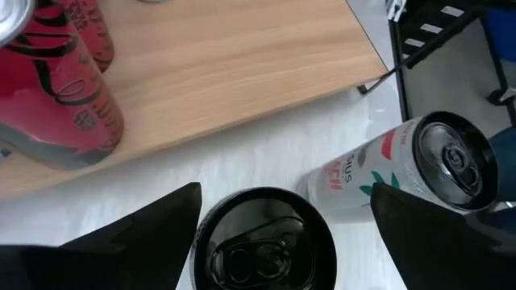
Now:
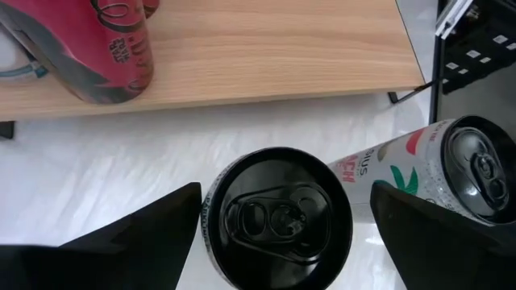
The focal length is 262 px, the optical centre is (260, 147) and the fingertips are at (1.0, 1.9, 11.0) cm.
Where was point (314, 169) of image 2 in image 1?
[292, 201]
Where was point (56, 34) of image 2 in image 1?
[19, 127]
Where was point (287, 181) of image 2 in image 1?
[267, 219]
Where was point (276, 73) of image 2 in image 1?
[246, 95]
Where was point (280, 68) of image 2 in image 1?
[249, 89]
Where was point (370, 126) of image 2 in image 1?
[347, 121]
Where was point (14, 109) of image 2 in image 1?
out of view
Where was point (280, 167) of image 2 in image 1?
[259, 206]
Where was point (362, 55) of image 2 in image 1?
[324, 58]
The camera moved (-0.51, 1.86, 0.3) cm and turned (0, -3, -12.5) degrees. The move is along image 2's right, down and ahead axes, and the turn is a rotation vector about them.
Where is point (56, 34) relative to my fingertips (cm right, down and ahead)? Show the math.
In image 1: (19, 127)
Lens distortion: small
Corrected for the turn = (19, 127) rotated by (0, 3, 12.5) degrees = (53, 80)
Shift in y = 80 - 34 = 46 px
Pixels from centre = 80 - 147 = -67 px
Depth = (focal length * move down - pixels from centre * move ahead) / shift = (262 * 1.86 - (-67) * 0.3) / 46 = (487.32 - (-20.1)) / 46 = 507.42 / 46 = 11.0 cm
Right of the camera = (x - centre x) * depth / focal length = (56 - 260) * 11.0 / 262 = -8.6 cm
Down from the camera = (y - centre y) * depth / focal length = (34 - 147) * 11.0 / 262 = -4.7 cm
Offset = (right, down, depth) - fingertips = (-8.6, -4.7, 11.0) - (1.0, 1.9, 11.0) = (-9.6, -6.6, 0.0) cm
Between the fingers? no
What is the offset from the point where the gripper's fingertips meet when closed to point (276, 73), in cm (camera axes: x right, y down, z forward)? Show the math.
In image 1: (246, 95)
Lens distortion: small
Corrected for the turn = (246, 95) rotated by (0, 3, 12.5) degrees = (271, 95)
Shift in y = 95 - 73 = 22 px
Pixels from centre = 95 - 147 = -52 px
Depth = (focal length * move down - pixels from centre * move ahead) / shift = (262 * 1.86 - (-52) * 0.3) / 22 = (487.32 - (-15.6)) / 22 = 502.92 / 22 = 22.9 cm
Right of the camera = (x - centre x) * depth / focal length = (276 - 260) * 22.9 / 262 = 1.4 cm
Down from the camera = (y - centre y) * depth / focal length = (73 - 147) * 22.9 / 262 = -6.5 cm
Offset = (right, down, depth) - fingertips = (1.4, -6.5, 22.9) - (1.0, 1.9, 11.0) = (0.4, -8.4, 11.9) cm
Between the fingers? no
